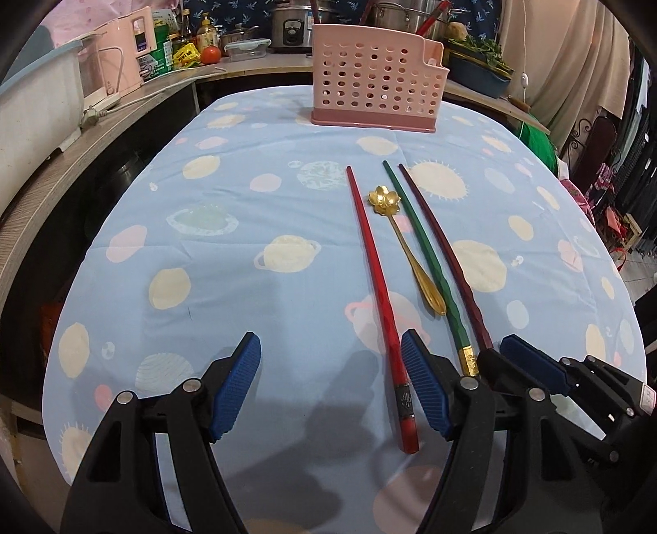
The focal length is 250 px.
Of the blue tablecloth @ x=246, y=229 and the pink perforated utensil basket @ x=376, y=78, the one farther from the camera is the pink perforated utensil basket.
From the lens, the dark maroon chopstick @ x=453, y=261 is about 17.2 cm away.
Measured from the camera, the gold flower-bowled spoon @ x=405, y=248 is 18.0 cm away.
